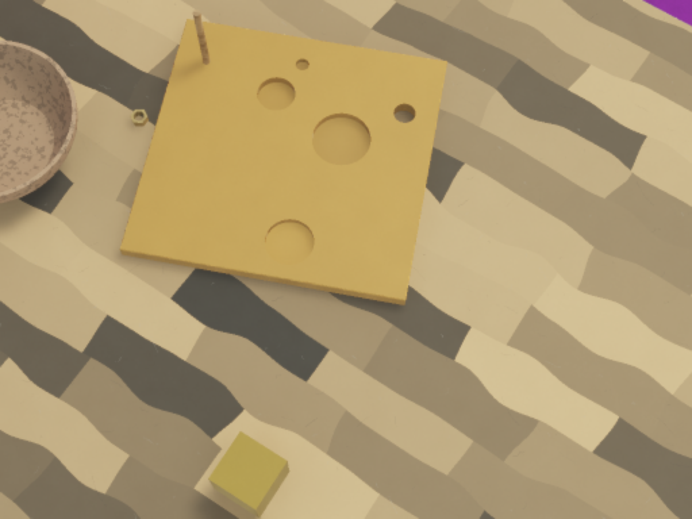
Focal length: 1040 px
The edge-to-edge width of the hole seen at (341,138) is 3.7 centimeters.
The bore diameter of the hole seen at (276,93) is 2.5 centimeters.
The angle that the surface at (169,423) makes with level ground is 0°.
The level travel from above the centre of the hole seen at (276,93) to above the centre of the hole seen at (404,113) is 8.3 centimeters.
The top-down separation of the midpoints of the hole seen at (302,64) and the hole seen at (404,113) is 7.5 centimeters.
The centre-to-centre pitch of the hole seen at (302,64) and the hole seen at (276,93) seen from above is 2.7 centimeters.
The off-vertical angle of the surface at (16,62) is 25°.
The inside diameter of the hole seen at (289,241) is 3.0 centimeters.
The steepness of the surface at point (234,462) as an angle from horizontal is 0°.
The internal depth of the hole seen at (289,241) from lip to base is 0.4 centimeters.
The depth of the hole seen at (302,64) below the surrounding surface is 0.4 centimeters.
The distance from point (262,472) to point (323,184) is 18.5 centimeters.
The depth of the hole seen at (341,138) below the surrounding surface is 0.6 centimeters.
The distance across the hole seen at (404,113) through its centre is 1.4 centimeters.
